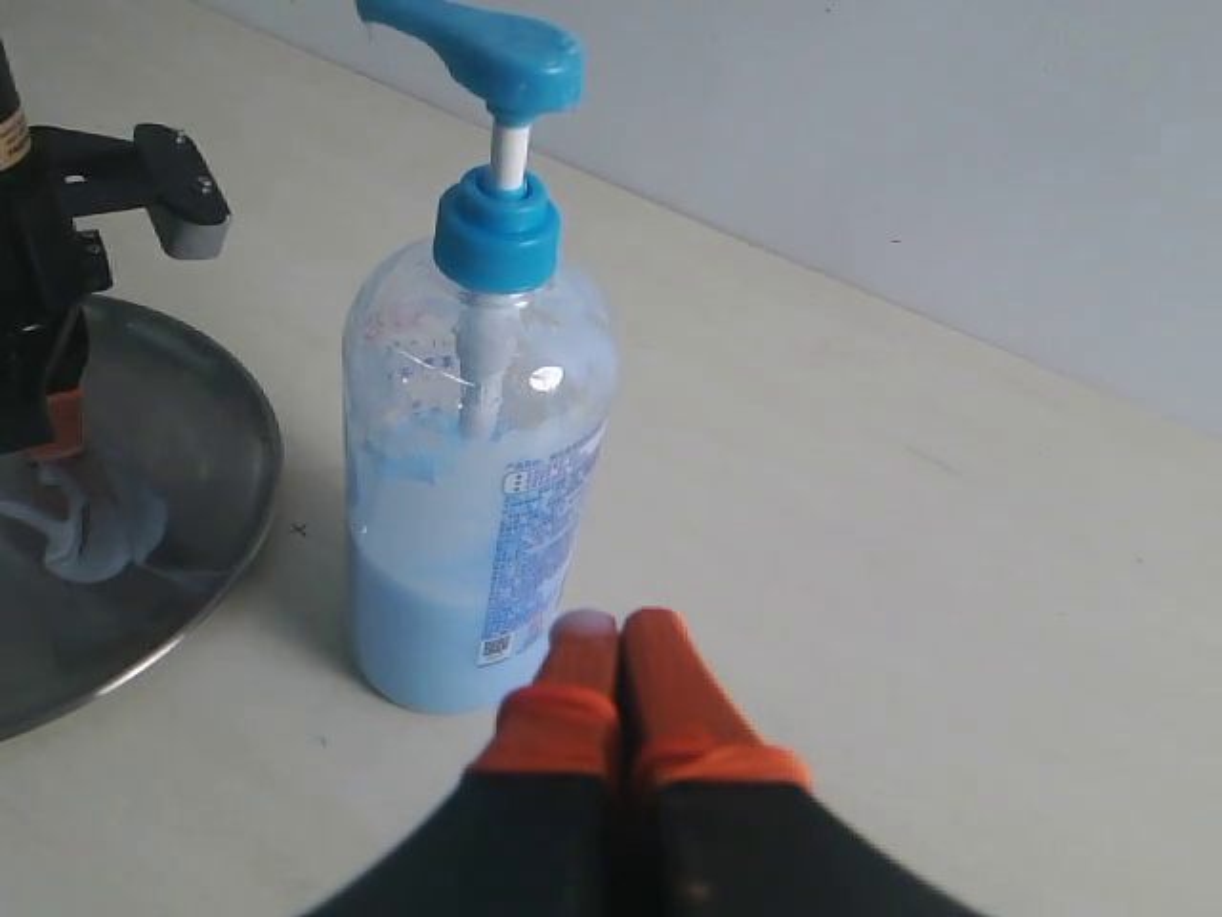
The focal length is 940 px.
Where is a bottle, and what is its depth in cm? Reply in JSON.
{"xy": [480, 440], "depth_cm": 26.8}
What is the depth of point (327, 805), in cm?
34.5
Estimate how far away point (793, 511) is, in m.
0.487
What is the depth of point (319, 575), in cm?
41.2
